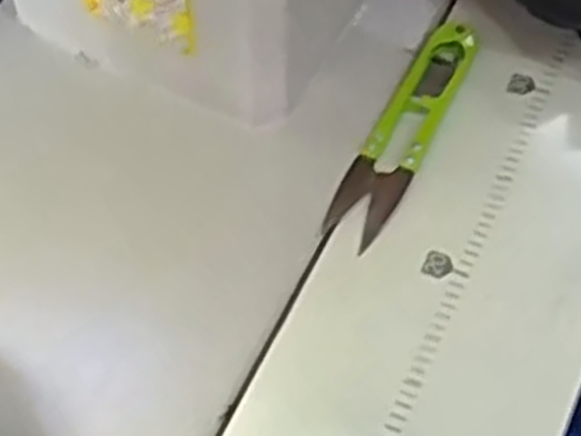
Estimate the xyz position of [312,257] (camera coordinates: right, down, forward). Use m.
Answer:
(0.009, 0.016, 0.397)

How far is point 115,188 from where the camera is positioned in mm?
407

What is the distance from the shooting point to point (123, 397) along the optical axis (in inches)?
14.35

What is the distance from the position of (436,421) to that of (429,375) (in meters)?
0.02

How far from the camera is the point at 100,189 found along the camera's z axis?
0.41 m

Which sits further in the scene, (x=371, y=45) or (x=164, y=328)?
(x=371, y=45)

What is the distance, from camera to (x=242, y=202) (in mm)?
407

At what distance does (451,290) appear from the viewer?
15.16 inches

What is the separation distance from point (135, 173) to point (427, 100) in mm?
128

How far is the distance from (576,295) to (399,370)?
7.6 centimetres

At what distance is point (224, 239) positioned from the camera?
15.73 inches

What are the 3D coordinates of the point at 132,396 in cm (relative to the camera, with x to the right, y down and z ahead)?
(-5.7, 6.5, 36.5)

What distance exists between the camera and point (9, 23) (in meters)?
0.44

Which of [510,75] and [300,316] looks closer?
[300,316]

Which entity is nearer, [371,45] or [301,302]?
[301,302]

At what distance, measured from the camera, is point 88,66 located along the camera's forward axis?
434mm

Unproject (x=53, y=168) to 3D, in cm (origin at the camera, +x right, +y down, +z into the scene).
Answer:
(-9.5, -2.0, 41.0)

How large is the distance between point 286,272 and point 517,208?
3.85 inches

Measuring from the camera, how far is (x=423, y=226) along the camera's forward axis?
0.40 meters

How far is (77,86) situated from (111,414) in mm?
145

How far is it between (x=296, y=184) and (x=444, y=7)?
0.386ft
